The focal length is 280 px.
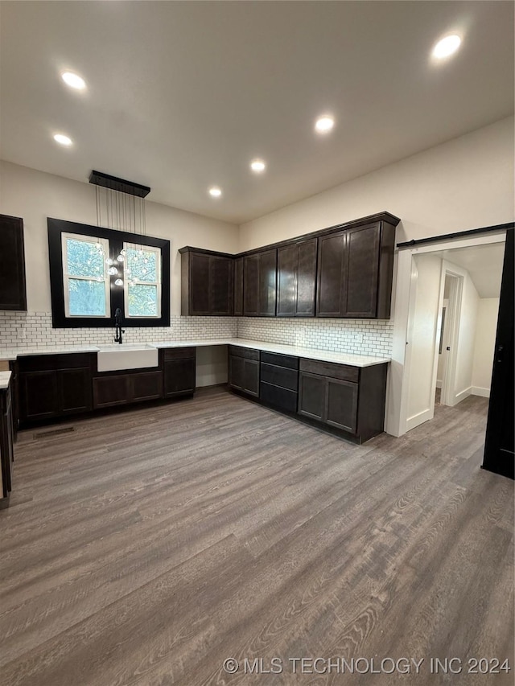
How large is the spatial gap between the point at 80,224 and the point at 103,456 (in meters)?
3.28

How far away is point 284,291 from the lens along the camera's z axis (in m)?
4.40

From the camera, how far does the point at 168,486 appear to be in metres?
2.37

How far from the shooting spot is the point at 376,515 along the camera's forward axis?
2.08 meters

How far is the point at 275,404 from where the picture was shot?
420 centimetres

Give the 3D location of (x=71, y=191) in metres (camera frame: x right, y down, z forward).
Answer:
(-2.66, -2.16, 3.95)

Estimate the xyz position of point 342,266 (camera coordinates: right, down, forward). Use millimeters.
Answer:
(1079, -971, 3506)

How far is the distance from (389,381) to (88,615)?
11.0 feet

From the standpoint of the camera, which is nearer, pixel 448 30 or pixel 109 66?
pixel 448 30

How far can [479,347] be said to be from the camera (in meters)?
5.14

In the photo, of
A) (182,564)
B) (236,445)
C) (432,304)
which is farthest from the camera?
(432,304)

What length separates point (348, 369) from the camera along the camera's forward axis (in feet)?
10.5

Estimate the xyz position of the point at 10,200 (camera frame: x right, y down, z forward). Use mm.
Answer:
(-3175, -1828, 3541)

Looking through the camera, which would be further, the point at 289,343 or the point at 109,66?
the point at 289,343

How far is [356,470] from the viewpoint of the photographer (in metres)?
2.66

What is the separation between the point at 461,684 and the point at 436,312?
3.58 meters

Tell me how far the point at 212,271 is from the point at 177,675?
4840 millimetres

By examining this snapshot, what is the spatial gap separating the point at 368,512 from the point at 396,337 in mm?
2024

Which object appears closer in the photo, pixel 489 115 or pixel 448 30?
pixel 448 30

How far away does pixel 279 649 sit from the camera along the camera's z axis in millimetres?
1235

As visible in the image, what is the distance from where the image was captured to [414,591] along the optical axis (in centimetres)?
151

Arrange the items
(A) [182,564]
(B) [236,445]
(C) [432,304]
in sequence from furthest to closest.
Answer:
(C) [432,304]
(B) [236,445]
(A) [182,564]

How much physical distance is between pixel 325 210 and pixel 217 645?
457cm
